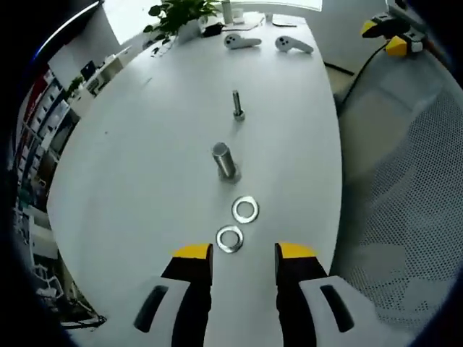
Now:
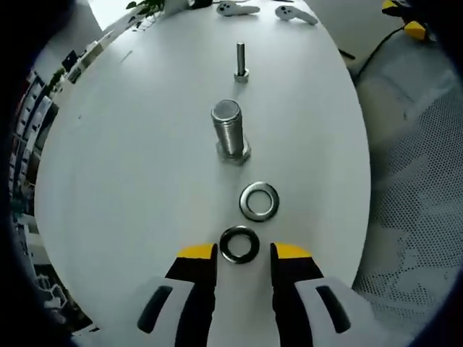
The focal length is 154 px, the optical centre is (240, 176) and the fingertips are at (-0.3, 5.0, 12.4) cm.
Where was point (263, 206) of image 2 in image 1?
[248, 213]
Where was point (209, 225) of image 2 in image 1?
[205, 227]
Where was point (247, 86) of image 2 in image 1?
[243, 123]
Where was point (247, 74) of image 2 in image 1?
[243, 114]
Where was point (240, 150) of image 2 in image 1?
[233, 174]
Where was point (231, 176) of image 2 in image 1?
[226, 191]
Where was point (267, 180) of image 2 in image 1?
[253, 194]
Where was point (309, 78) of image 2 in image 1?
[295, 112]
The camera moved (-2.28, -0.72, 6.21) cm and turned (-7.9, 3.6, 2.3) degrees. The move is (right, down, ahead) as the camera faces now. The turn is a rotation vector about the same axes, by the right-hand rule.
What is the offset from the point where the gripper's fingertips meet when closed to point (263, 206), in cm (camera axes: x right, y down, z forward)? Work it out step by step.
Match in image 1: (248, 213)
Lens distortion: small
Without the rotation = (248, 213) rotated by (7.9, -3.6, -2.3) degrees = (239, 191)
Disparity in x = 239 - 263 = -24 px
Pixels from centre = 239 - 240 = -1 px
Depth = (focal length * move right - pixels from centre * move ahead) / disparity = (154 * (-2.28) - (-1) * 6.21) / (-24) = (-351.12 - (-6.21)) / (-24) = -344.91 / (-24) = 14.4 cm
Right of the camera = (x - centre x) * depth / focal length = (263 - 240) * 14.4 / 154 = 2.2 cm
Down from the camera = (y - centre y) * depth / focal length = (206 - 176) * 14.4 / 154 = 2.8 cm
Offset = (right, down, depth) - fingertips = (2.2, 2.8, 14.4) - (-0.3, 5.0, 12.4) = (2.5, -2.2, 2.0) cm
Is that point where the fingertips would close? no
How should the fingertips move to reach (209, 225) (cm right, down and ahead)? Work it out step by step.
Match in image 1: (205, 227)
Lens distortion: too large to triangulate
Depth by eye: about 13.9 cm
Right of the camera: about -3.0 cm
Down from the camera: about 4.8 cm
Offset = (right, down, depth) - fingertips = (-3.0, 4.8, 13.9) - (-0.3, 5.0, 12.4) = (-2.7, -0.2, 1.5) cm
Is that point where the fingertips would close? maybe
